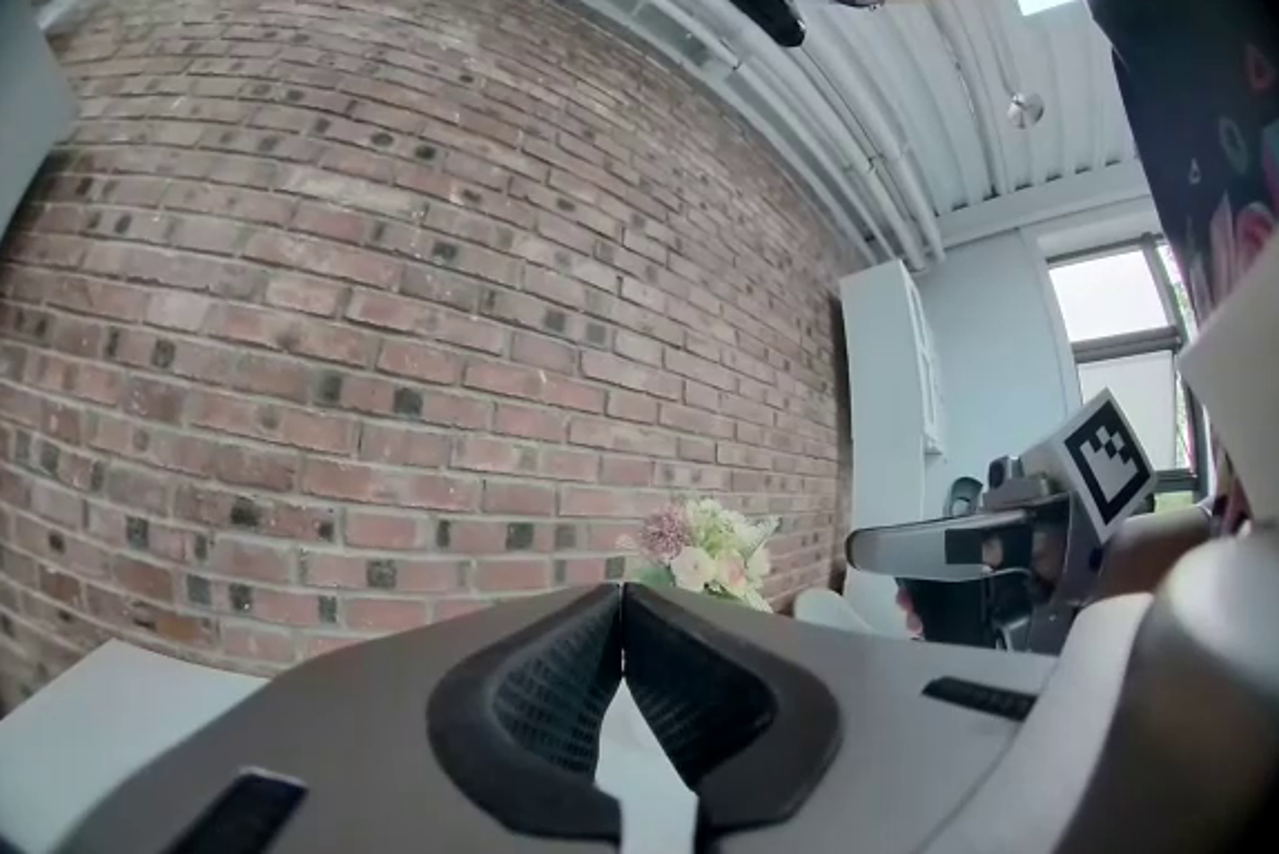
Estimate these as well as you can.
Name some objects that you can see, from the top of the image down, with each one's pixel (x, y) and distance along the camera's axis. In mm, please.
1. white cabinet: [894, 377], 1010 mm
2. flower bouquet: [700, 545], 323 mm
3. white chair: [867, 605], 933 mm

